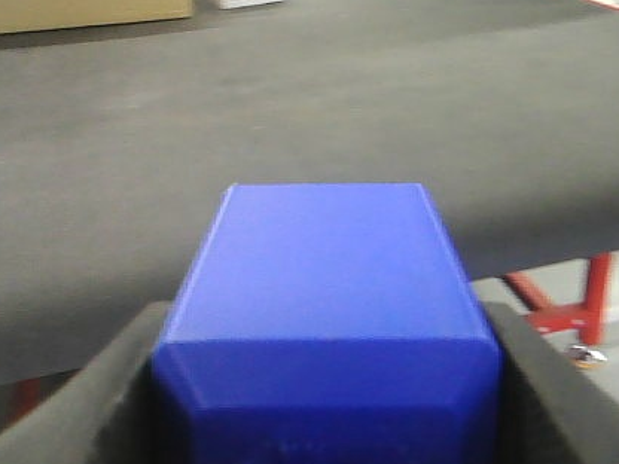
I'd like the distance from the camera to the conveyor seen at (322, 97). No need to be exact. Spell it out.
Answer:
ninety-eight centimetres
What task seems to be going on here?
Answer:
It looks like packages are being sorted or picked up.
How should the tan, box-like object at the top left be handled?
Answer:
Hold it gently from opposite sides so that it doesn't get crushed.
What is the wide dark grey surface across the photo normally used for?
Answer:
Carrying items along
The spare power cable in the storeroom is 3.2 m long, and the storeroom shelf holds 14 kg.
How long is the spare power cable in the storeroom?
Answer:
The spare power cable is 3.2 m long.
